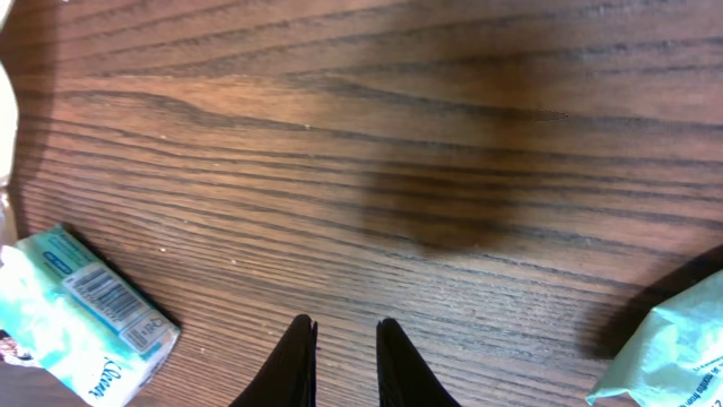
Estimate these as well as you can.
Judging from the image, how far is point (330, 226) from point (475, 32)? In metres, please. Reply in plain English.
0.069 m
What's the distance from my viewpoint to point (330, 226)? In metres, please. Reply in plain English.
I'd estimate 0.119 m.
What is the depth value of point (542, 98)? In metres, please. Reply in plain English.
It's roughly 0.086 m from the lens.
